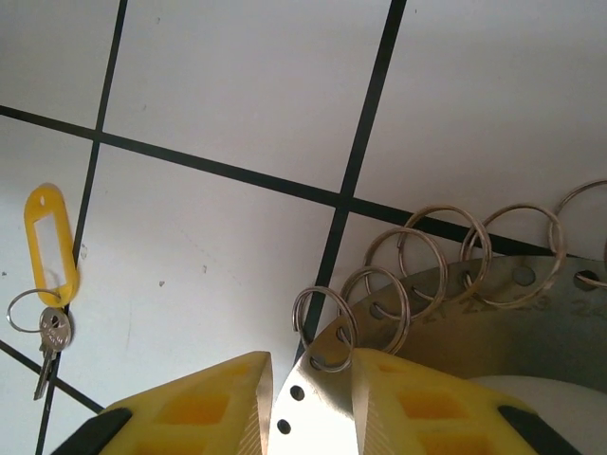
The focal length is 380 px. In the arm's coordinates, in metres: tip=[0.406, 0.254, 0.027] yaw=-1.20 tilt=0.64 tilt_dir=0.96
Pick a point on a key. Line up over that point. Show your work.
Key: pixel (48, 341)
Spot straight below the gripper: (328, 356)
Offset right in the picture ≈ -0.120 m
Offset up in the picture ≈ -0.004 m
Picture right, in the arm's axes = (cos(yaw), sin(yaw)) = (cos(-1.20), sin(-1.20)) = (0.362, -0.932)
Picture up, in the arm's axes = (-sin(yaw), cos(yaw)) = (0.932, 0.362)
Move = offset right * picture right + offset up * picture up = -0.120 * (0.362, -0.932) + (-0.004) * (0.932, 0.362) = (-0.047, 0.110) m
New position = tip + move = (0.406, 0.254) + (-0.047, 0.110) = (0.359, 0.364) m
Length of the move = sqrt((-0.047)^2 + 0.110^2) = 0.120 m
Lined up before moving (within 0.02 m)? 0.120 >= 0.02, so no
